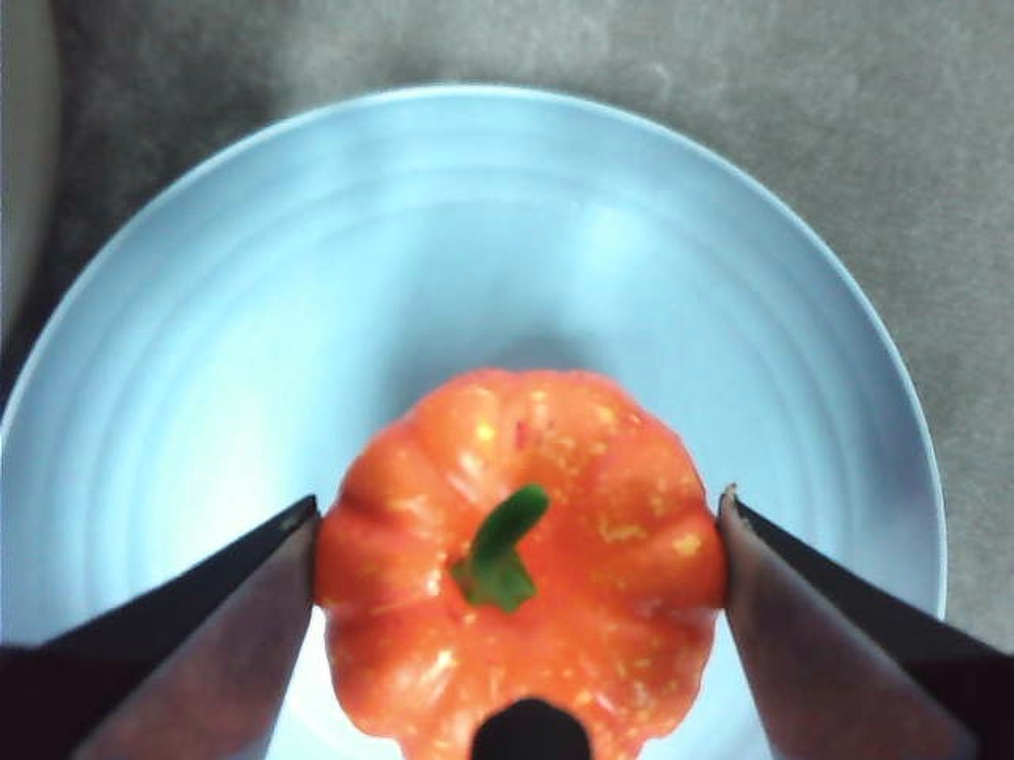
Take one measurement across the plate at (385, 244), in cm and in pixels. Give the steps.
Physical span: about 18.1 cm
Edge pixels: (24, 369), (890, 343)
Span in the image = sqrt((890 - 24)^2 + (369 - 343)^2) = 866 px
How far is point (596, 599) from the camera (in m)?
0.115
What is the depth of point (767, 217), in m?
0.160
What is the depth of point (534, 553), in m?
0.118
